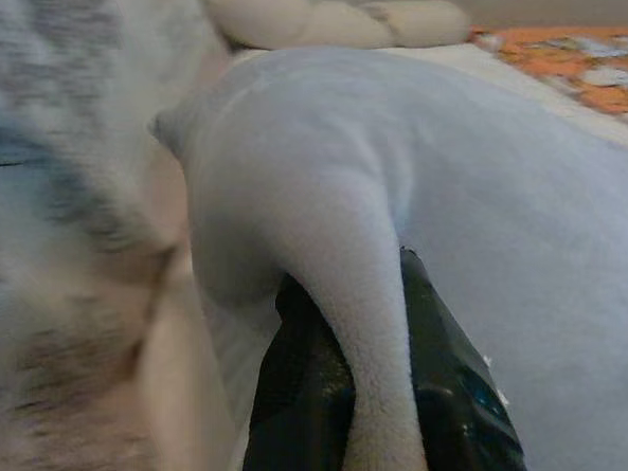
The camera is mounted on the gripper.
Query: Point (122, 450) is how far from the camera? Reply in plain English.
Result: It's roughly 272 millimetres from the lens.
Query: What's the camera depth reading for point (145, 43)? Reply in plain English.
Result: Around 528 millimetres.
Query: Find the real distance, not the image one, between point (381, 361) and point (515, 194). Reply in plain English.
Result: That's roughly 80 millimetres.
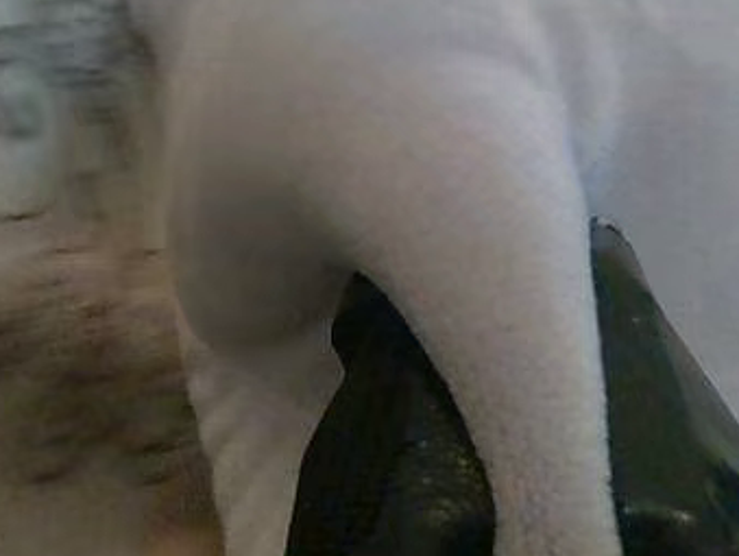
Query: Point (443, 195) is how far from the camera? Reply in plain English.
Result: It's roughly 67 millimetres from the lens.
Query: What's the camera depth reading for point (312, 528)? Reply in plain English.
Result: Around 64 millimetres.
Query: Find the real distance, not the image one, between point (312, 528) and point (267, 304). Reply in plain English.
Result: That's roughly 46 millimetres.
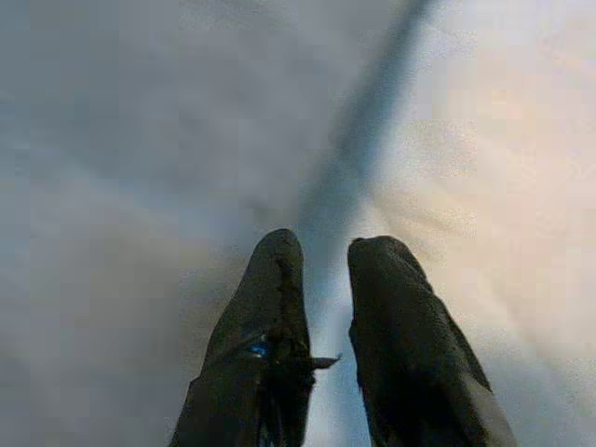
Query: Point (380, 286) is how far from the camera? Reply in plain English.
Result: It's roughly 74 millimetres from the lens.
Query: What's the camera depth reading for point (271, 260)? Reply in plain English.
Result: Around 82 millimetres.
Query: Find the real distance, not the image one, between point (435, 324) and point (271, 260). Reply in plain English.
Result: That's roughly 35 millimetres.
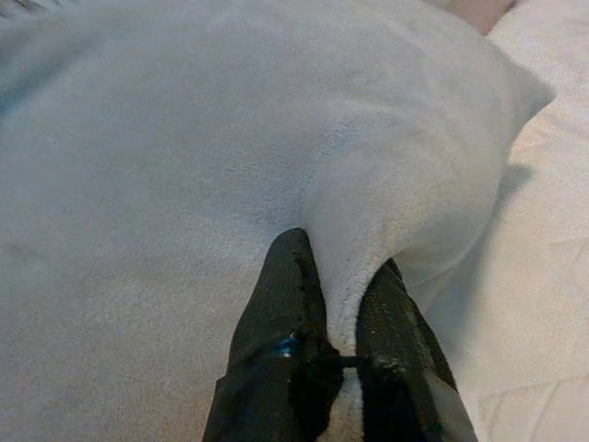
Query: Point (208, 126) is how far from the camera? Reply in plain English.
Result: It's roughly 121 millimetres from the lens.
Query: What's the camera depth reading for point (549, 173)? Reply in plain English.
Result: Around 346 millimetres.
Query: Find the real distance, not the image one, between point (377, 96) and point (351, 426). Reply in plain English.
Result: That's roughly 96 millimetres.
